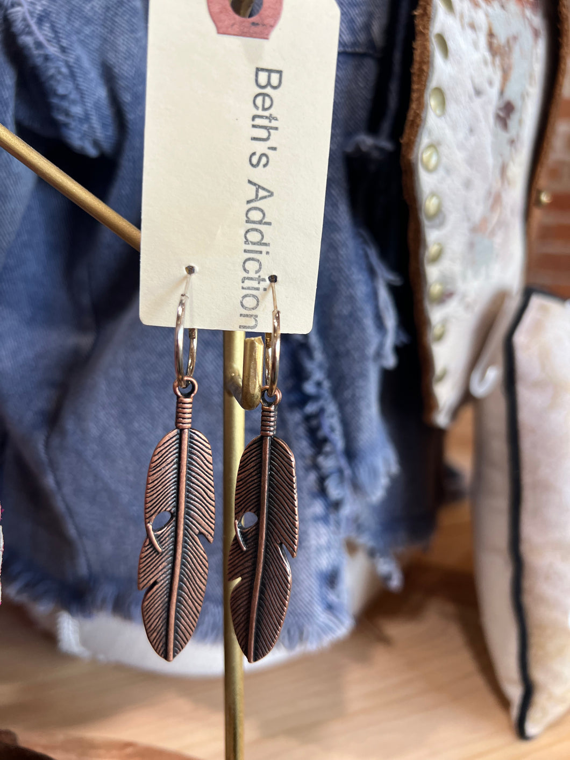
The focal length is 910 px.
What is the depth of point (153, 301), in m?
0.156
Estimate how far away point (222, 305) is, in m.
0.157
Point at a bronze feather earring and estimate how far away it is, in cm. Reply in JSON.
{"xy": [181, 510], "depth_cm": 15.4}
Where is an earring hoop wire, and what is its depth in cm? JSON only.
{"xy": [180, 338], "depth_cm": 15.2}
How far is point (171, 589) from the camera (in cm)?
15.5
